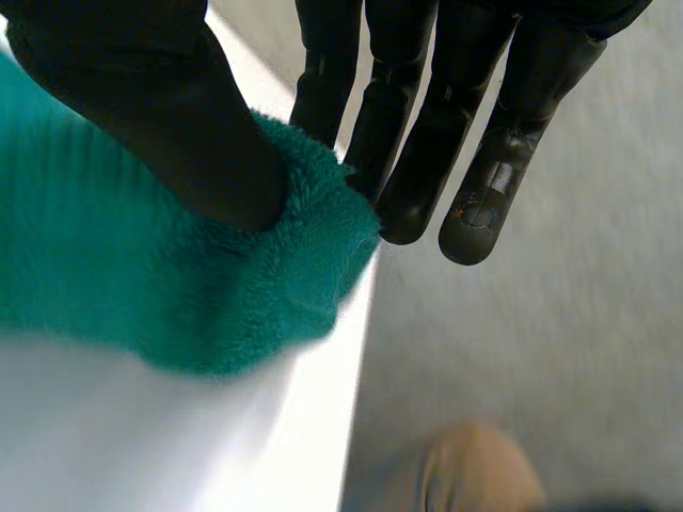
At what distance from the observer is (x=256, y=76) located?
0.535 metres

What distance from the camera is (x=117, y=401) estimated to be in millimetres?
161

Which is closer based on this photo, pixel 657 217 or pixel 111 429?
pixel 111 429

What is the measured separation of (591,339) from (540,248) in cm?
21.1

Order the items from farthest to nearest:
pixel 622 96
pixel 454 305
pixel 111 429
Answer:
pixel 454 305
pixel 622 96
pixel 111 429

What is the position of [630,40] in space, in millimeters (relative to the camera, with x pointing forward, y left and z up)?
(515, -361, 263)

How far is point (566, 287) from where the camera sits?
70.1 centimetres

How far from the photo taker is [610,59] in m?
0.529

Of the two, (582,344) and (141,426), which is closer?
(141,426)

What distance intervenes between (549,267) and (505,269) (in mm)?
68

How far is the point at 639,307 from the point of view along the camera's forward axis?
0.688m

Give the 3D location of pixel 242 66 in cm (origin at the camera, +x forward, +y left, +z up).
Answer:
(51.9, 11.8, 23.1)

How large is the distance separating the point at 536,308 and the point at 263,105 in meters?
0.565

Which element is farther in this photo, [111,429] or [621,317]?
[621,317]

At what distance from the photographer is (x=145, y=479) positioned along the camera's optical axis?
6.05 inches

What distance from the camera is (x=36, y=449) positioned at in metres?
0.132

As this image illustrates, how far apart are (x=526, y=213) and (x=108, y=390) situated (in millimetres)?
632

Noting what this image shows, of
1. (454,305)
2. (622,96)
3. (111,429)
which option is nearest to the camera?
(111,429)

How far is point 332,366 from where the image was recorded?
0.948 ft

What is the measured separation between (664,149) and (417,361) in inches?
20.99

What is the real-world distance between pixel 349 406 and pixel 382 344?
565 mm

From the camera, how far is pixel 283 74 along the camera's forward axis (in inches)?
23.45

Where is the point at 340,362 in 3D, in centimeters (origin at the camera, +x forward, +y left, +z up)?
(30.0, -0.2, -7.8)
